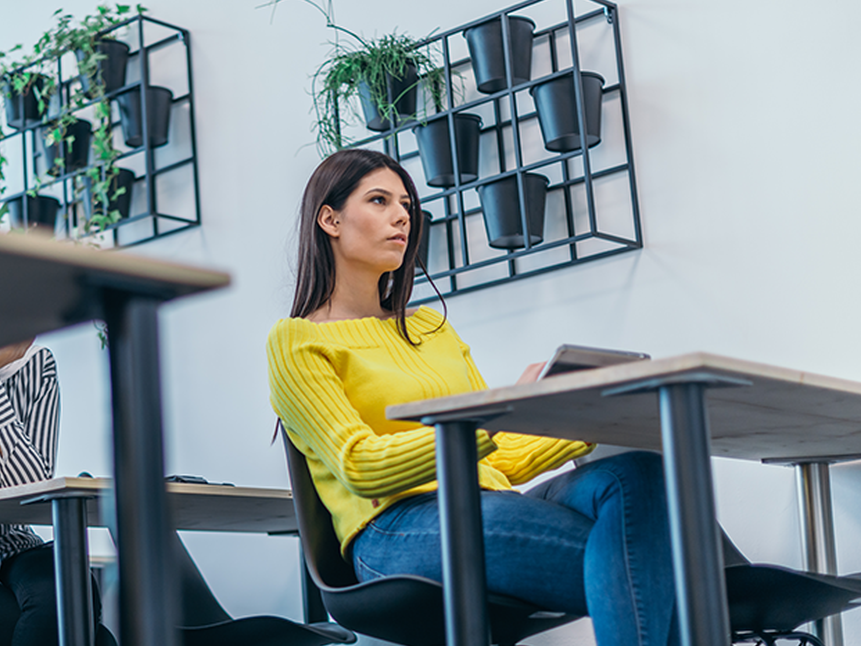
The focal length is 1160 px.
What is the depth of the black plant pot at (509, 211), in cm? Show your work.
Edges: (512, 175), (512, 248)
True size ≈ 17.0 cm
Size in the image = 248 - 175 = 73 px
Depth = focal length · true size / size in the image = 1160 · 17.0 / 73 = 270.1 cm
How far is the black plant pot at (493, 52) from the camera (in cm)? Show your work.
Edges: (499, 17), (499, 91)
True size ≈ 17.4 cm
Size in the image = 91 - 17 = 74 px
Depth = focal length · true size / size in the image = 1160 · 17.4 / 74 = 272.8 cm
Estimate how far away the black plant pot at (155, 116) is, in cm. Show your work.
Edges: (136, 84), (136, 147)
True size ≈ 18.6 cm
Size in the image = 147 - 84 = 63 px
Depth = focal length · true size / size in the image = 1160 · 18.6 / 63 = 342.5 cm
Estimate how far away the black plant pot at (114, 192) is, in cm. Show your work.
Edges: (82, 195), (132, 195)
True size ≈ 15.1 cm
Size in the image = 132 - 82 = 50 px
Depth = focal length · true size / size in the image = 1160 · 15.1 / 50 = 350.3 cm
